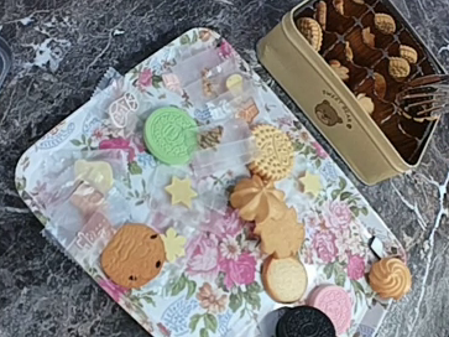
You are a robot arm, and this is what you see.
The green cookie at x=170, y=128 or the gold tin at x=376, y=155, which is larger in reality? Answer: the gold tin
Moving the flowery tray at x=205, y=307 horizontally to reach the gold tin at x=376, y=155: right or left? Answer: right
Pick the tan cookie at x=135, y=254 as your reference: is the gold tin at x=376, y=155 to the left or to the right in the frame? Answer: right
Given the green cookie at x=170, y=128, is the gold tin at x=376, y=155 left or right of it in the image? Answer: right
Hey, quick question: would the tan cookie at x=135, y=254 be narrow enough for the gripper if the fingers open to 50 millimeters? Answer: yes
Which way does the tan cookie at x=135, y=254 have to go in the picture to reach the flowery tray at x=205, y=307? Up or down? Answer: down
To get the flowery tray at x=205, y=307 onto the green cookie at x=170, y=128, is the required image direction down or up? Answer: up
